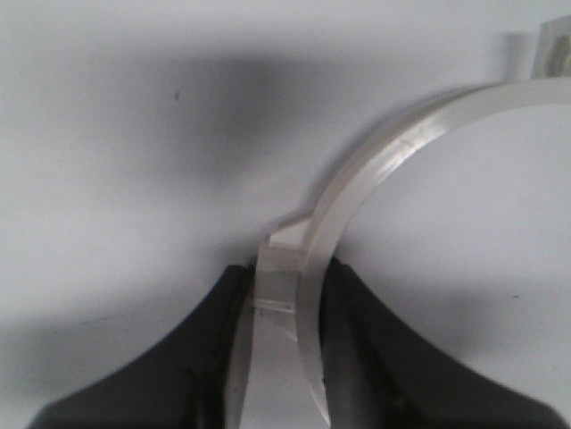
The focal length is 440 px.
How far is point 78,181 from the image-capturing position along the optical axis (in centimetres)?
11.8

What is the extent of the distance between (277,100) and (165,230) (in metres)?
0.049

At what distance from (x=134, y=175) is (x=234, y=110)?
33 mm

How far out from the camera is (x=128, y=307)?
12.6 centimetres

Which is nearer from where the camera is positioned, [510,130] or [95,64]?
[95,64]

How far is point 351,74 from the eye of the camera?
5.07 inches

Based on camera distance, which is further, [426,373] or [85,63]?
[85,63]

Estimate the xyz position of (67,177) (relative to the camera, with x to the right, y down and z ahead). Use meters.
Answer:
(-0.058, -0.005, 0.118)

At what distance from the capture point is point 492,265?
0.479 feet

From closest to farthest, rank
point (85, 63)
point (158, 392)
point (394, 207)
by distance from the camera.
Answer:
1. point (158, 392)
2. point (85, 63)
3. point (394, 207)

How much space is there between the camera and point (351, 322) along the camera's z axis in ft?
0.294

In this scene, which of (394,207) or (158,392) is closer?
(158,392)

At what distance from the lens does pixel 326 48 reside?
12.7 centimetres

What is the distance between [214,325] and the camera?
8.7cm

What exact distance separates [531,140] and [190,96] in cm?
10.6

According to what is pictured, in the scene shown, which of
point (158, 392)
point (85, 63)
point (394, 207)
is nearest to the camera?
point (158, 392)

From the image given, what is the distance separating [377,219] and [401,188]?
1.2cm

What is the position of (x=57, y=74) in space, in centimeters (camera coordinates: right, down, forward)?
(-5.9, -3.1, 11.4)

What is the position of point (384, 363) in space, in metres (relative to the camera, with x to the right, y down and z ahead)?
(0.016, 0.028, 0.072)

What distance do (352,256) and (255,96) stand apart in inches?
2.24

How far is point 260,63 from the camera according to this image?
0.124 metres

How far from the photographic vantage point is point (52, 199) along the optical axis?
0.386 feet

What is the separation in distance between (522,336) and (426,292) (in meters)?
0.039
